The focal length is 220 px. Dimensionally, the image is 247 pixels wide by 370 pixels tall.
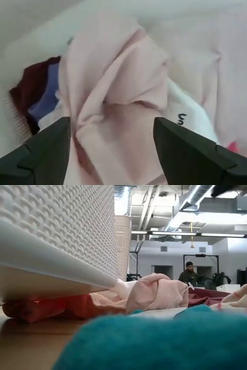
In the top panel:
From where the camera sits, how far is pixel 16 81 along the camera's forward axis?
24.7 cm

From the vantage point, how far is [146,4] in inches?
9.95

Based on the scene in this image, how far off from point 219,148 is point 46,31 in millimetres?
235

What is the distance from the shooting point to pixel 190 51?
0.234m

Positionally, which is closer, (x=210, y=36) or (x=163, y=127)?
(x=163, y=127)

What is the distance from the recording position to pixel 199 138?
0.084 m

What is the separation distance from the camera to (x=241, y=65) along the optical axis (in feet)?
0.839

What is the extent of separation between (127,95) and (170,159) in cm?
6.6

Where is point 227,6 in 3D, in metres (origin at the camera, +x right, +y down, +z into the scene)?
(0.115, -0.096, 0.255)

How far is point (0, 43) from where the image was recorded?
23.5 centimetres

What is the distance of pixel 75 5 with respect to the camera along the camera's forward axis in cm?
24.8

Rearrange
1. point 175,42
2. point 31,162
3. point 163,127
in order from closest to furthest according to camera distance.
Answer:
point 31,162, point 163,127, point 175,42

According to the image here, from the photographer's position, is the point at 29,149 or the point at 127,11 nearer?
the point at 29,149

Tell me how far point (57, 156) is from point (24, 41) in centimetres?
21.8

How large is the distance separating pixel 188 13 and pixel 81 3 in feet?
0.407

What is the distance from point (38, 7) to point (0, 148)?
0.144 metres

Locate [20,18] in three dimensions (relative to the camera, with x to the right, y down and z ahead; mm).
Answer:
(-107, -77, 211)

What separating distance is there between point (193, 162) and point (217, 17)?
222mm

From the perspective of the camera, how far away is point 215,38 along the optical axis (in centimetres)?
24.4

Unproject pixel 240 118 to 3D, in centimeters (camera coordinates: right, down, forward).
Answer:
(13.0, 2.9, 26.2)

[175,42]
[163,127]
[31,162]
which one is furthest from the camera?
[175,42]

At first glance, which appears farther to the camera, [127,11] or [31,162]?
[127,11]

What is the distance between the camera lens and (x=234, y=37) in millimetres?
254
